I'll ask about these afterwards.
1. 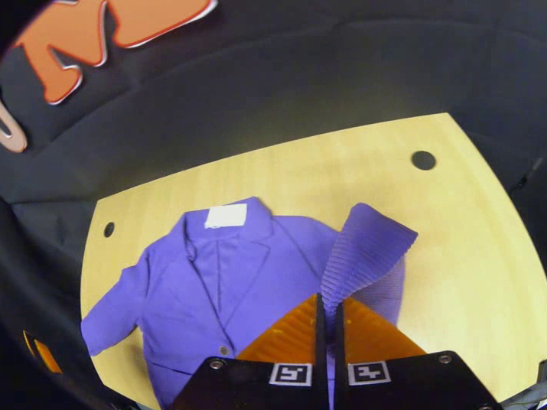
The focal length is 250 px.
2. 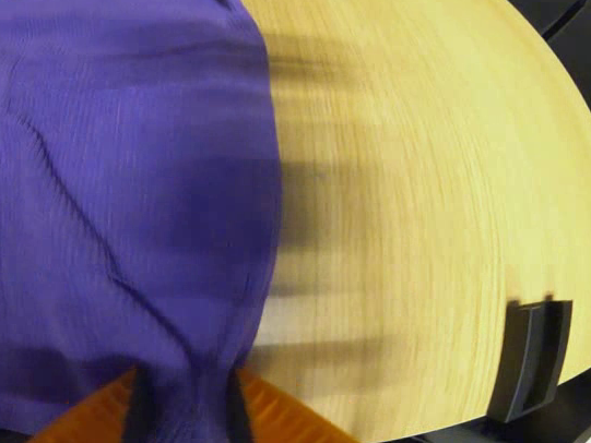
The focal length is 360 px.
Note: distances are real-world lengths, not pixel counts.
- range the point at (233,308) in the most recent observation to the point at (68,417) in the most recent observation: 3.0 in
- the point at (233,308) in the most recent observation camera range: 5.2 in
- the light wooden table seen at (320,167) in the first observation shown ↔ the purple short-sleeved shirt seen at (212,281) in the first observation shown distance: 12.9 in
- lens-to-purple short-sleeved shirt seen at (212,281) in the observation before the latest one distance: 16.0 in
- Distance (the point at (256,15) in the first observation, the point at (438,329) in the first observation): 21.6 in
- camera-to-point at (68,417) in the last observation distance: 3.1 in
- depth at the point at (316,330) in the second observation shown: 5.4 in
